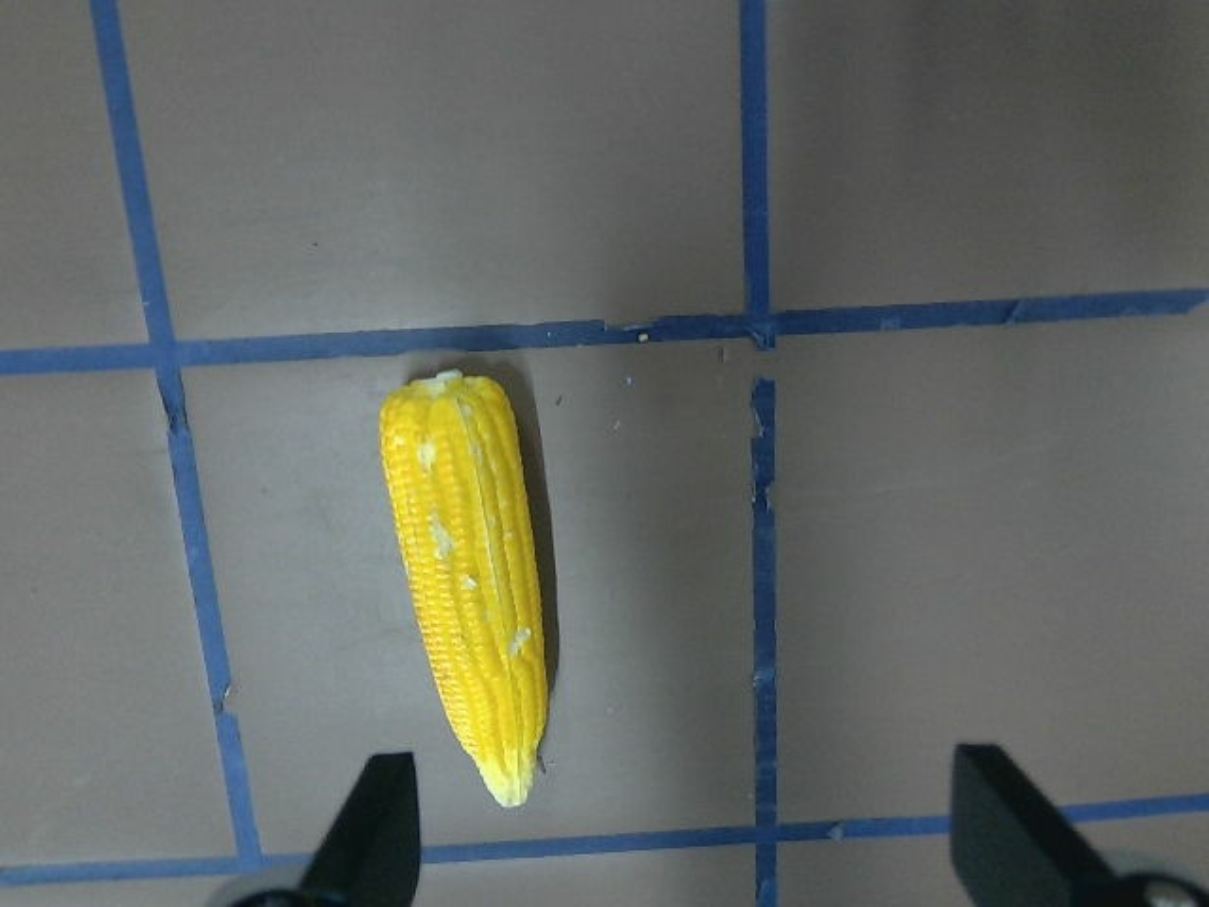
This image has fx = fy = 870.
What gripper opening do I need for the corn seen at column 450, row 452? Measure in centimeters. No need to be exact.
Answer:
5 cm.
